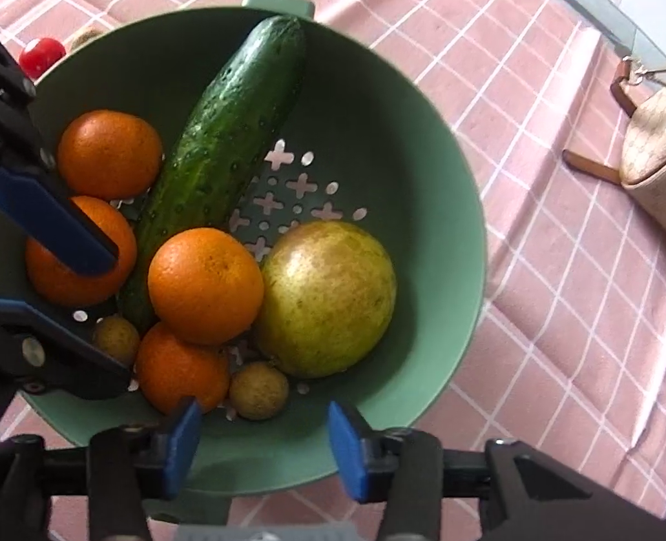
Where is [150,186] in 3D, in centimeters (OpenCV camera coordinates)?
(-7.6, -3.6, 19.2)

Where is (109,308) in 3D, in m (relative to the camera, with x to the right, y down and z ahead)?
(-0.095, 0.016, 0.191)

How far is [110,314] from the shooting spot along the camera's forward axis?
18.9cm

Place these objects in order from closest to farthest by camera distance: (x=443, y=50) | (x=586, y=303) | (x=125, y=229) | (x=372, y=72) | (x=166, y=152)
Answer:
1. (x=125, y=229)
2. (x=372, y=72)
3. (x=166, y=152)
4. (x=586, y=303)
5. (x=443, y=50)

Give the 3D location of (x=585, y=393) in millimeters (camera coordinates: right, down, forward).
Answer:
(161, 74, 268)

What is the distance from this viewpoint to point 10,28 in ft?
0.795

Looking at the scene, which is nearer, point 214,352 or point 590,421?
point 214,352

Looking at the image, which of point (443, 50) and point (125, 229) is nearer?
point (125, 229)

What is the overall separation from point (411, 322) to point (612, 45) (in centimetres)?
134.2

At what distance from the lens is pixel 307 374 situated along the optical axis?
0.192 m

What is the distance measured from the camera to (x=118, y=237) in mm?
171

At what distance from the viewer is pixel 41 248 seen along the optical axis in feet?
0.511

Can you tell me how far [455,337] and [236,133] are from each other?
0.376ft

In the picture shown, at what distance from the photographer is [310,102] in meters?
0.225

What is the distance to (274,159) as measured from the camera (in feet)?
0.835

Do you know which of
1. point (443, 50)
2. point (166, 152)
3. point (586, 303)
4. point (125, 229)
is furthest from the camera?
point (443, 50)

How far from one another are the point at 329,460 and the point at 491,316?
0.150 m

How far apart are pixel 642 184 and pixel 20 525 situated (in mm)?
378

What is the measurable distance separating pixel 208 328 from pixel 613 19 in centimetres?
155.9

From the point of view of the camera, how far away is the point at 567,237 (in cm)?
29.8

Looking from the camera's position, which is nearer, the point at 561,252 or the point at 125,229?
the point at 125,229

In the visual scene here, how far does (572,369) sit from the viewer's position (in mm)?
270

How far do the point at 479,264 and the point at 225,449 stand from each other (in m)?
0.119
